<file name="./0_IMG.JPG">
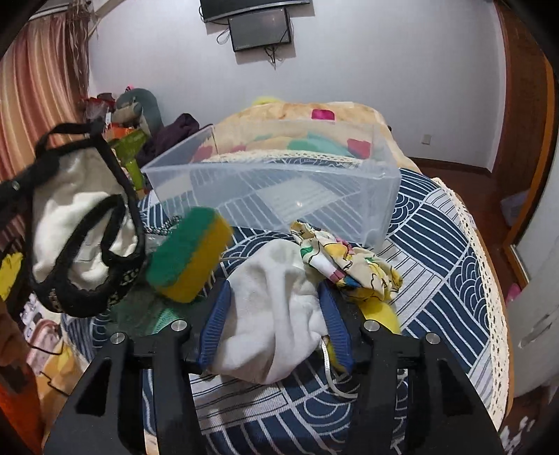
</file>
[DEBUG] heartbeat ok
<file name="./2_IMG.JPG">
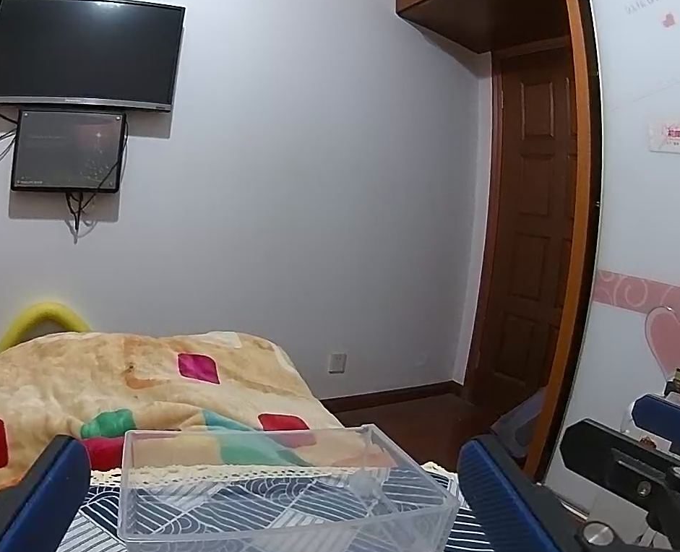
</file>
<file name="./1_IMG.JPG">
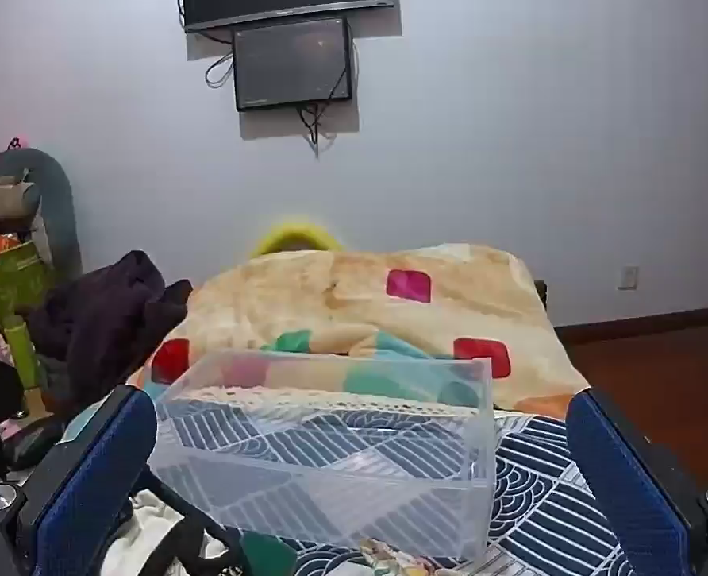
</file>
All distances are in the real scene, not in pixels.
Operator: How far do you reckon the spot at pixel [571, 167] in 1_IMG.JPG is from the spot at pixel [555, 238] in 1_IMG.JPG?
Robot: About 0.269 m.
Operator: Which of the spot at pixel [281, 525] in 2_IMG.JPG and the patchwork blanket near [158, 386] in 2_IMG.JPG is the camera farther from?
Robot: The patchwork blanket near [158, 386] in 2_IMG.JPG.
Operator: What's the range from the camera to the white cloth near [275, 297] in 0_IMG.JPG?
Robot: About 0.103 m.
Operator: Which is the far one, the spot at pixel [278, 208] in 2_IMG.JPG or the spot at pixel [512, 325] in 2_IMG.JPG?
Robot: The spot at pixel [512, 325] in 2_IMG.JPG.
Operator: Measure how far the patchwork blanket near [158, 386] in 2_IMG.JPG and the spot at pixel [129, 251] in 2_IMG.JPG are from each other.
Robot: About 0.921 m.
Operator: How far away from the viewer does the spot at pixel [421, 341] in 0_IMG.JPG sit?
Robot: About 0.060 m.
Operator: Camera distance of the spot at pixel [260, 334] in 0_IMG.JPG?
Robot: About 0.094 m.
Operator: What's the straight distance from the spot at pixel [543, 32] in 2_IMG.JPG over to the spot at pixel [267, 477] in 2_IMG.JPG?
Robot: About 2.403 m.
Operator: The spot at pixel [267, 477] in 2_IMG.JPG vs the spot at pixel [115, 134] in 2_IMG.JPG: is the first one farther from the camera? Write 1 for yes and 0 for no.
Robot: 0
